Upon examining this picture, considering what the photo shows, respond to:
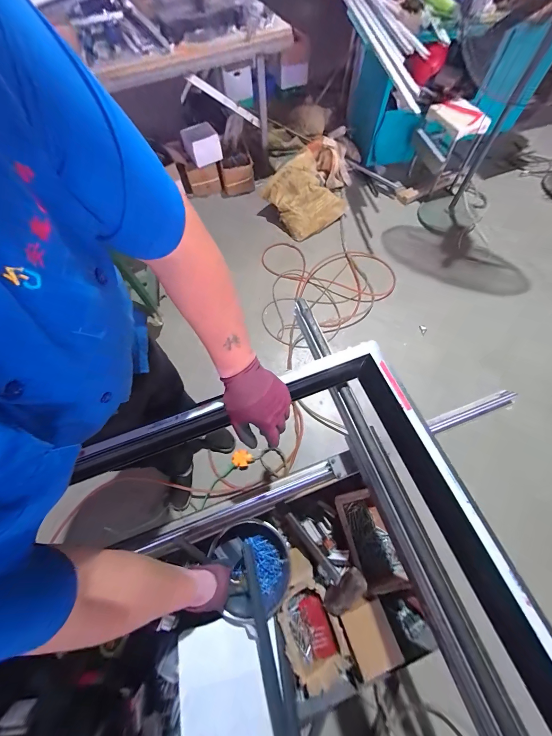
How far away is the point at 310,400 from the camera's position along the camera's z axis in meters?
1.530

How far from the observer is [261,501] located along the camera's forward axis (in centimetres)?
63.5

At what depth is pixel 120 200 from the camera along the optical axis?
0.243 meters

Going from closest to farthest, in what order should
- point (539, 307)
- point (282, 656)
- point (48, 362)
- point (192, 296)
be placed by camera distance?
point (48, 362)
point (192, 296)
point (282, 656)
point (539, 307)

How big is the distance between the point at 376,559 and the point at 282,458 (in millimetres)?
738

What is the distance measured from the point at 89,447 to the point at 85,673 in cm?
62.8

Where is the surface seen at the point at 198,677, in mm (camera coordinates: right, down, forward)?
(-223, 892, 767)

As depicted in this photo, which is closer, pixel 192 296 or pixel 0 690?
pixel 192 296

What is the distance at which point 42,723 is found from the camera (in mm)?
586

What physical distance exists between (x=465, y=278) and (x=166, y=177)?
2.213 m

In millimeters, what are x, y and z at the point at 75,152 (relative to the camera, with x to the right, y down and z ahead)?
(-152, -163, 202)

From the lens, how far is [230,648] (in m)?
0.874

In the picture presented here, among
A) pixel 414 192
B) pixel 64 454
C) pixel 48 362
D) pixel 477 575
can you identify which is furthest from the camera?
pixel 414 192

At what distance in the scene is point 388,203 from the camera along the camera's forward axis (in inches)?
91.30

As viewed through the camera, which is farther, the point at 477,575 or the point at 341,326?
the point at 341,326

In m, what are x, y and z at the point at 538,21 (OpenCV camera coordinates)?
(1.393, -1.838, 1.416)

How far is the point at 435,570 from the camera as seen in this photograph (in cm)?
44.8

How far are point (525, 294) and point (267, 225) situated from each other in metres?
1.869

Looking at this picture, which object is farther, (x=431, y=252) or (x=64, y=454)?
(x=431, y=252)

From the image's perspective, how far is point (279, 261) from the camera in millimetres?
2017

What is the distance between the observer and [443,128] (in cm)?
201.4

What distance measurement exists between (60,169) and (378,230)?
2.400 m

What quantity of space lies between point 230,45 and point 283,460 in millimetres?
2647
